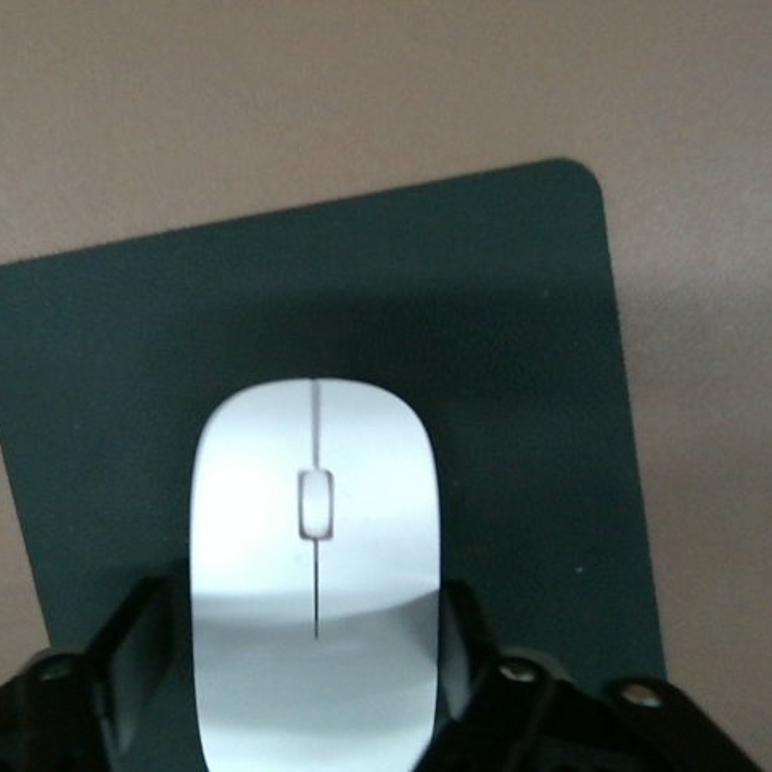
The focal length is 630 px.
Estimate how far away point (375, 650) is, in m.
0.142
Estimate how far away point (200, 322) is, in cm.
15.9
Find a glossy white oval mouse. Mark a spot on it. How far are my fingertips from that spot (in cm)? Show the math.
Where the fingertips would meet: at (303, 628), depth: about 16.4 cm
Glossy white oval mouse: at (317, 571), depth: about 14.0 cm
Ahead = object depth - fingertip depth = 14.0 - 16.4 = -2.4 cm
Right of the fingertips: about 0.5 cm
Down from the fingertips: about -2.2 cm
Straight-line distance = sqrt(ahead^2 + right^2 + down^2) = sqrt((-2.4)^2 + 0.5^2 + (-2.2)^2) = 3.3 cm
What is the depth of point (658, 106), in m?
0.157
